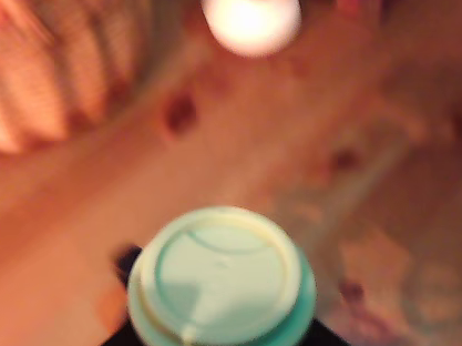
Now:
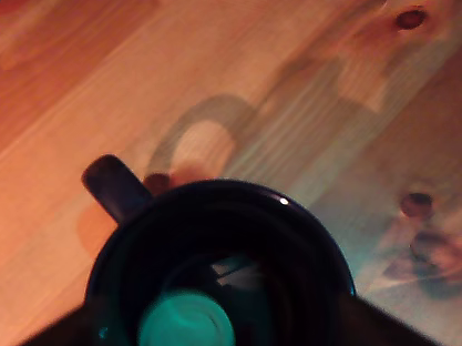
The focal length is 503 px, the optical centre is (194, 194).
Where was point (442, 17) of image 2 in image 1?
[366, 158]
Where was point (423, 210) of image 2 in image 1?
[357, 298]
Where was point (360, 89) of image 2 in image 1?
[310, 208]
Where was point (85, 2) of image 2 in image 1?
[113, 146]
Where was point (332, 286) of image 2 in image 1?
moved
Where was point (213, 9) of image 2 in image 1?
[204, 152]
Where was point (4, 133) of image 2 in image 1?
[50, 238]
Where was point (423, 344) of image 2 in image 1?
on the gripper
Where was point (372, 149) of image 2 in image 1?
[320, 251]
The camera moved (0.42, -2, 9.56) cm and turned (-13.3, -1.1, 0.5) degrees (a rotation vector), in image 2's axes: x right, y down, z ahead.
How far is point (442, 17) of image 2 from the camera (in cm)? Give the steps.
Match in image 1: (366, 158)
Lens distortion: small
Without the rotation = (366, 158) rotated by (13.3, 1.1, -0.5) degrees = (384, 34)
Parallax in x = 384 - 442 = -58 px
Pixels from centre = 384 - 194 = 190 px
Depth = (focal length × move right - pixels from centre × move ahead) / parallax = (503 × 0.42 - 190 × 9.56) / (-58) = (211.26 - 1816.4) / (-58) = -1605.14 / (-58) = 27.7 cm
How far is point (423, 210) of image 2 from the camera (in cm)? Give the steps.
Match in image 1: (357, 298)
Lens distortion: small
Without the rotation = (357, 298) rotated by (13.3, 1.1, -0.5) degrees = (365, 179)
Parallax in x = 365 - 423 = -58 px
Pixels from centre = 365 - 194 = 171 px
Depth = (focal length × move right - pixels from centre × move ahead) / parallax = (503 × 0.42 - 171 × 9.56) / (-58) = (211.26 - 1634.76) / (-58) = -1423.5 / (-58) = 24.5 cm
